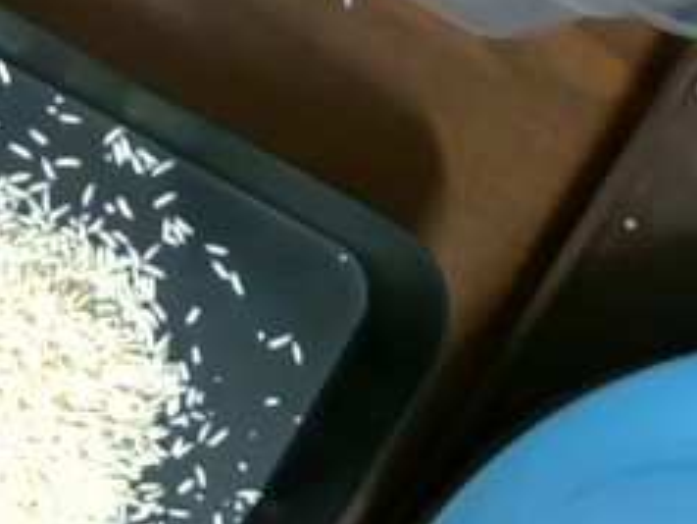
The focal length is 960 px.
From where this photo was taken, how far away is pixel (x=354, y=136)? I need it in cm. Return JSON.
=> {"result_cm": 26.6}
Pixel (x=354, y=136) from pixel (x=530, y=195), distance? I need it in cm. Return JSON.
=> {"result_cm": 5.1}
Distance of pixel (x=627, y=30) from the lens? I need it in cm. Return JSON.
=> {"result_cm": 27.9}
